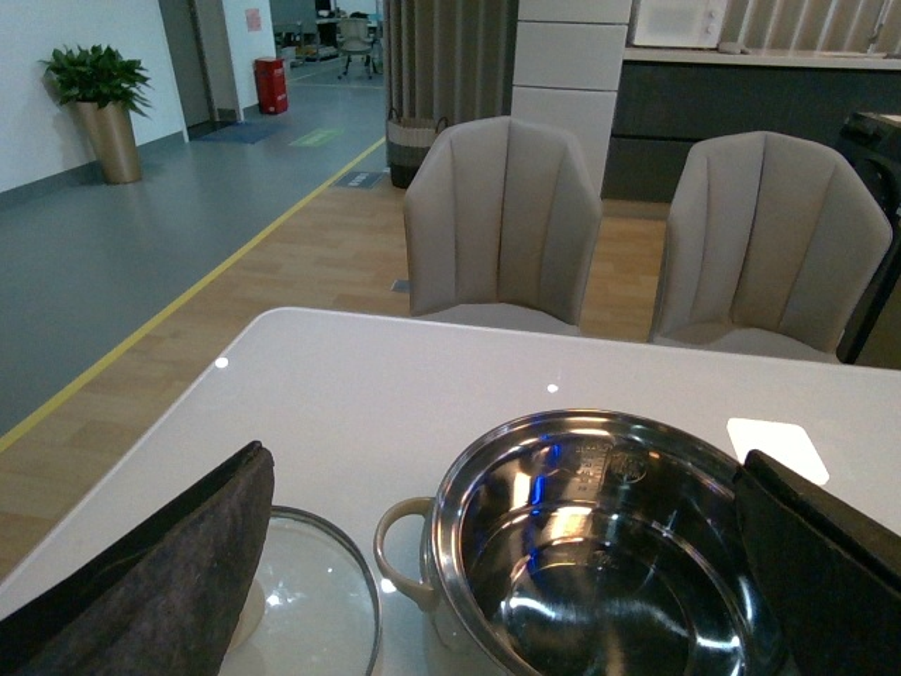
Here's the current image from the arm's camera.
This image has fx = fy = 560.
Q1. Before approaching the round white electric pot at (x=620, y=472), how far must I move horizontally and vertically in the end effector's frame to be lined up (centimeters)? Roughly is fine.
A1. 12 to the right, 23 down

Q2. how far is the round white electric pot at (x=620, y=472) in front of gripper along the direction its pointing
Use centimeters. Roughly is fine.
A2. 25

